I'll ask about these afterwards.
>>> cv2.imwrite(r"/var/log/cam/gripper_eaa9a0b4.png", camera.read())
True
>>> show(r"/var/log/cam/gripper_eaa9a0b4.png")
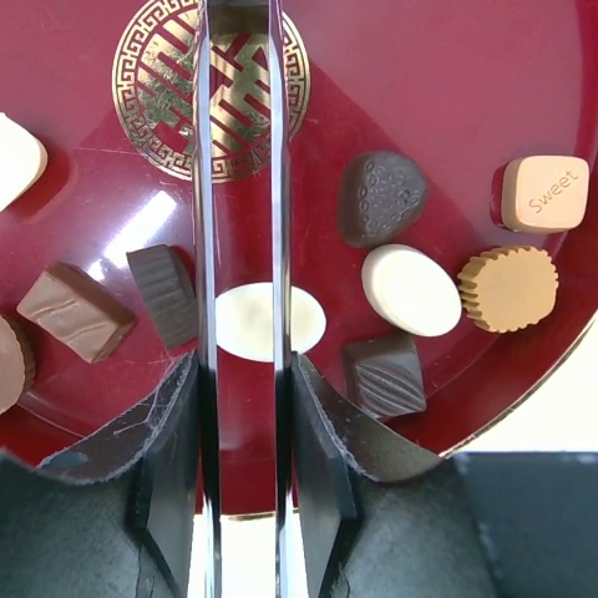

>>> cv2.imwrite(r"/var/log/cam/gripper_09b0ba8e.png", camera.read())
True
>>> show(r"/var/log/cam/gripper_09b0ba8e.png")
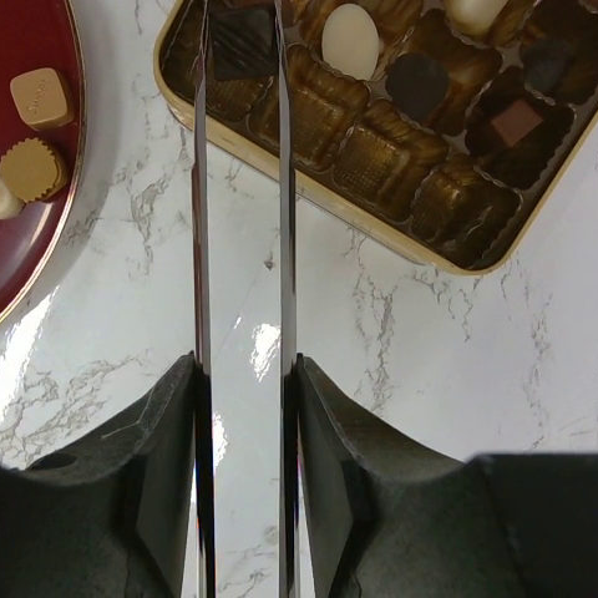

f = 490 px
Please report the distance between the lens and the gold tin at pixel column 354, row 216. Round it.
0.22 metres
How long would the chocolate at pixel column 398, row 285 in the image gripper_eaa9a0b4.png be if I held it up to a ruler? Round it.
0.04 metres
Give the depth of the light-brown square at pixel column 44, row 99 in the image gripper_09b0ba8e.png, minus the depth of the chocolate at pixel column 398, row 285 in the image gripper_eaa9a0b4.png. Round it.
0.07 metres
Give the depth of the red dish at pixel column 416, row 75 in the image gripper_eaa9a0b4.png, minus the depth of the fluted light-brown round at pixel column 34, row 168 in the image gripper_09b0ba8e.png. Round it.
-0.06 metres
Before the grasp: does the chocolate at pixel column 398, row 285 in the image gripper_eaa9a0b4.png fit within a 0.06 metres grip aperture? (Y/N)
Y
